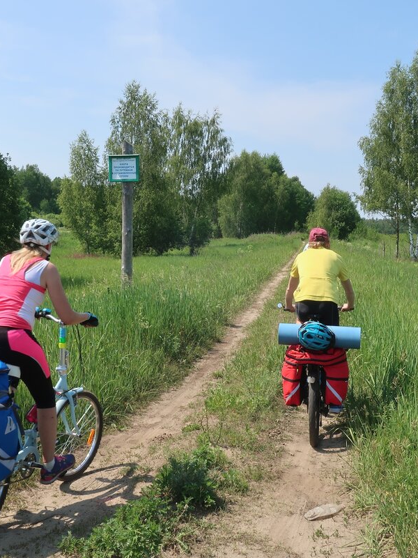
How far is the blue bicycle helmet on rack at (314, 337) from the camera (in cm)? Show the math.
Endpoints: (297, 336), (335, 336)
Real size ≈ 33.3 cm
Size in pixels = 335 - 297 = 38 px
Focal length ≈ 480 px
Depth = focal length * real size / size in pixels = 480 * 33.3 / 38 = 420.6 cm
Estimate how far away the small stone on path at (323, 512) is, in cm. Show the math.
Endpoints: (303, 516), (343, 507)
Real size ≈ 28.0 cm
Size in pixels = sqrt((343 - 303)^2 + (516 - 507)^2) = 41 px
Depth = focal length * real size / size in pixels = 480 * 28.0 / 41 = 327.8 cm
